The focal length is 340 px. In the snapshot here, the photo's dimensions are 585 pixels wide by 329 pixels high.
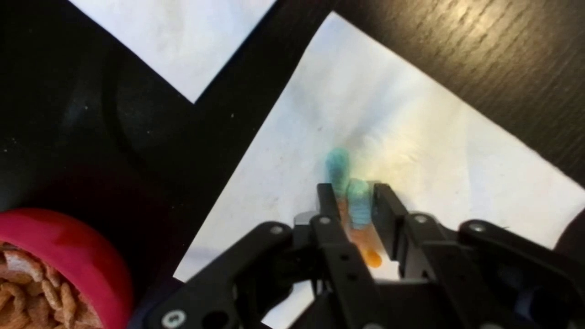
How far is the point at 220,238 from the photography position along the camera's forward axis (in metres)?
0.191

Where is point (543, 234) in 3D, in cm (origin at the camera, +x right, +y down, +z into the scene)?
(13.4, 3.7, 18.1)

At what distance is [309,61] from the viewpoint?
15.9 centimetres

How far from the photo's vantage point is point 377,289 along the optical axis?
8.3 centimetres

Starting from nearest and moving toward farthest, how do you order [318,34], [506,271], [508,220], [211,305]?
[211,305]
[506,271]
[318,34]
[508,220]

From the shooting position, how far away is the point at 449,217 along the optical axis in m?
0.180

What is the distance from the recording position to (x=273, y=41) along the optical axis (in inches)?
6.18

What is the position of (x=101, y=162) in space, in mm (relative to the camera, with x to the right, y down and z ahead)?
(-104, -2, 180)

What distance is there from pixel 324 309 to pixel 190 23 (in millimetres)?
137

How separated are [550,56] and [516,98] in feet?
0.073

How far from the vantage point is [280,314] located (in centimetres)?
20.7

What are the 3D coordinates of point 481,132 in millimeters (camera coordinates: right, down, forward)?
(92, -17, 166)

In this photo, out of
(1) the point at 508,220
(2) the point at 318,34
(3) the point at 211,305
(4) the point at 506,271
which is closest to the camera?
(3) the point at 211,305

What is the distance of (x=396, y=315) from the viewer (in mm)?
81

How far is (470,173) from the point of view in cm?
17.2

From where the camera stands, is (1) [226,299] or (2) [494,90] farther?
(2) [494,90]

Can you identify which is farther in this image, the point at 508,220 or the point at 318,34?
the point at 508,220

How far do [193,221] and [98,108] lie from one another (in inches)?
3.01

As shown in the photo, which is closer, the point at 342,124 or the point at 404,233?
the point at 404,233

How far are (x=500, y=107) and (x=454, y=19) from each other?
48 mm

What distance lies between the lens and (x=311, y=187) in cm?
17.9

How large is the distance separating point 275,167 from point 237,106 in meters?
0.037
